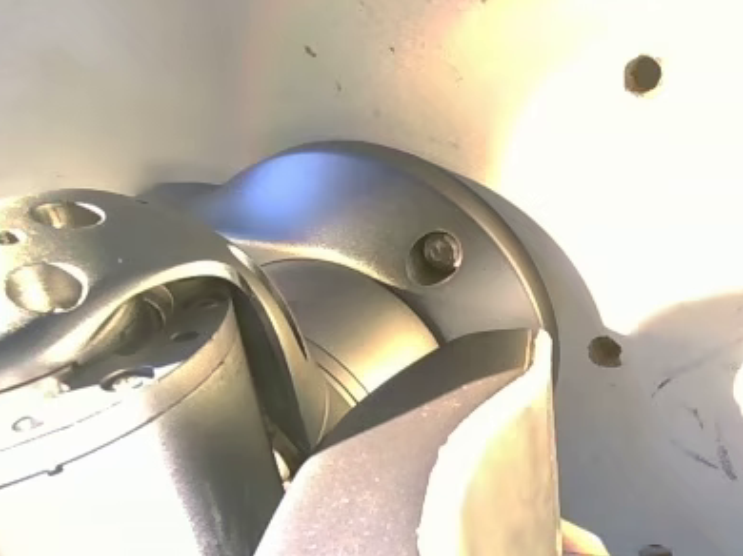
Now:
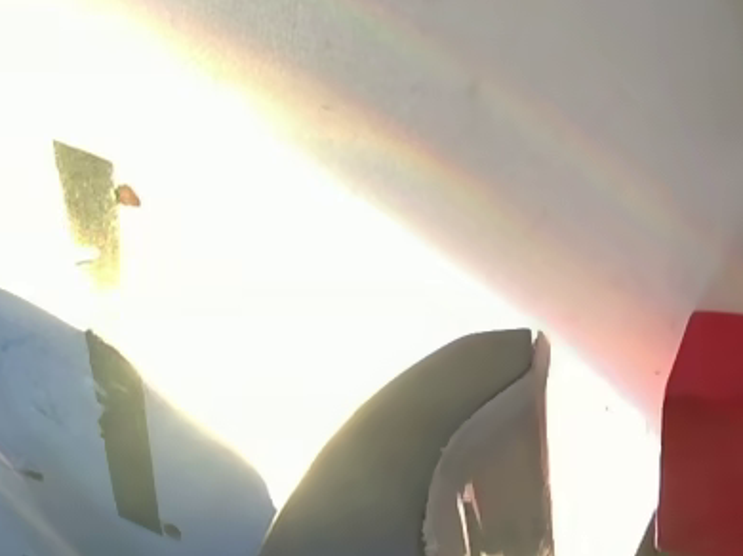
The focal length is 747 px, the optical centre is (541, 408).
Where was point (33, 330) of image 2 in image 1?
[720, 340]
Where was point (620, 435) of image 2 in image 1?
out of view
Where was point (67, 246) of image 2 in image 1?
out of view
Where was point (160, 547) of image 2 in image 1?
out of view
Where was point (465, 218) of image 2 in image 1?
out of view
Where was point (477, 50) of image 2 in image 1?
out of view
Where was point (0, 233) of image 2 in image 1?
[706, 203]
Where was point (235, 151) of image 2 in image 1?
out of view
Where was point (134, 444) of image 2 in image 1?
out of view
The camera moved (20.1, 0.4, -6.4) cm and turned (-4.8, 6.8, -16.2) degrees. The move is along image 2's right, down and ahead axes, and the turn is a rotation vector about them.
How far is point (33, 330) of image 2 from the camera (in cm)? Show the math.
Match in image 1: (720, 340)
Lens distortion: small
With the camera's turn undone = (720, 340) rotated by (4.8, -6.8, 16.2) degrees = (651, 319)
Disparity in x = 651 - 33 = 618 px
Pixels from centre = 651 - 541 = 110 px
Depth = (focal length * move right - pixels from centre * move ahead) / disparity = (747 * 20.1 - 110 * (-6.4)) / 618 = (15014.7 - (-704)) / 618 = 15718.7 / 618 = 25.4 cm
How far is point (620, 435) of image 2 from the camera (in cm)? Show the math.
Match in image 1: out of view, so can't triangulate
Estimated depth ~ 19.8 cm
